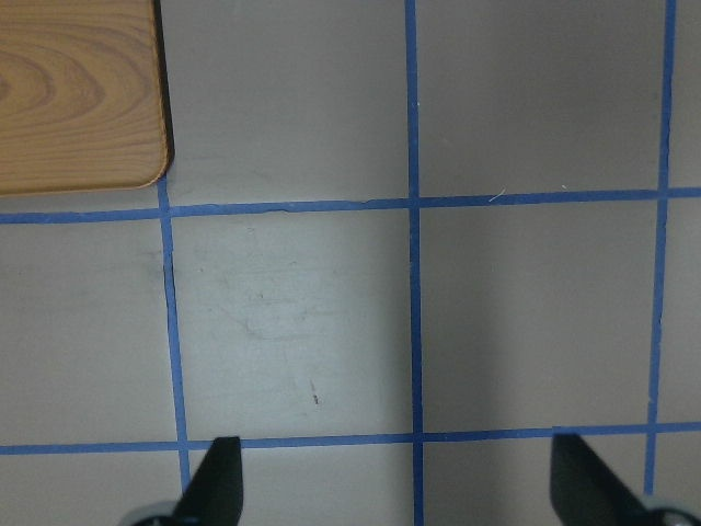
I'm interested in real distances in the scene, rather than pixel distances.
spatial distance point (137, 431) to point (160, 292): 5.8 inches.
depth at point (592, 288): 19.7 inches.
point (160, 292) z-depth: 19.7 inches.
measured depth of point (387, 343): 20.0 inches.
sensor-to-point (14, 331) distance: 19.8 inches.
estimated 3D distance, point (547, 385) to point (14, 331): 21.1 inches.
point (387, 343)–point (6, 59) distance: 17.7 inches.
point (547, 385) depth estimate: 20.2 inches.
